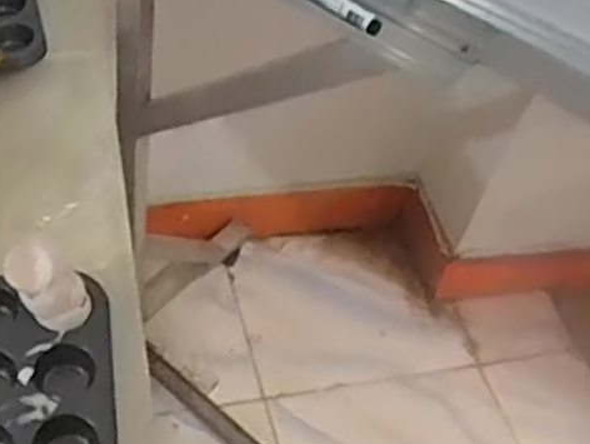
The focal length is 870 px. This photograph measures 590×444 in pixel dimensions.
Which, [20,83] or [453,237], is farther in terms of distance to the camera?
[453,237]

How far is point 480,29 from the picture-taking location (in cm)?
70.8

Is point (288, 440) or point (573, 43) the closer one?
point (573, 43)

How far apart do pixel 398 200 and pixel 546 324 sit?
1.211 ft

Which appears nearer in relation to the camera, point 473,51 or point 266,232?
point 473,51

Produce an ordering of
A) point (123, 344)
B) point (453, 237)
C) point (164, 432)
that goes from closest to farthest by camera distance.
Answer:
1. point (123, 344)
2. point (164, 432)
3. point (453, 237)

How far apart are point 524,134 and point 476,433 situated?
1.655 ft

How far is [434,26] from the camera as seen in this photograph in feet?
2.371

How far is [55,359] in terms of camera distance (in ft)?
2.145

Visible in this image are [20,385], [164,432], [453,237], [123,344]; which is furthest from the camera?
[453,237]

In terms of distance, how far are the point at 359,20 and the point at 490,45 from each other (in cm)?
10.5

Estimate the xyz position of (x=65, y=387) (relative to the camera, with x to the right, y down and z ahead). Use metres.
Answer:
(-0.178, 0.129, 0.664)

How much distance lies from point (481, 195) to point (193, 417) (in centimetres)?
60.5

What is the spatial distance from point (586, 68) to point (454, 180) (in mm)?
802

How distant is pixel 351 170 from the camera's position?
59.97 inches

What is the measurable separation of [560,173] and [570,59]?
84.2 centimetres

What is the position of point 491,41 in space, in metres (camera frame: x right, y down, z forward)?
(0.154, -0.143, 0.708)

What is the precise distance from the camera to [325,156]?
148.7cm

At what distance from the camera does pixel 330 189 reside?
1.582 m

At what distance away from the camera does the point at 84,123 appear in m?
0.858

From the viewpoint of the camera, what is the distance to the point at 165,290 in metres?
1.445

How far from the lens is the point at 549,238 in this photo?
1.625 metres

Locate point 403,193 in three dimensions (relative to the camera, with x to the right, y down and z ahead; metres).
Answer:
(0.193, -0.054, 1.628)
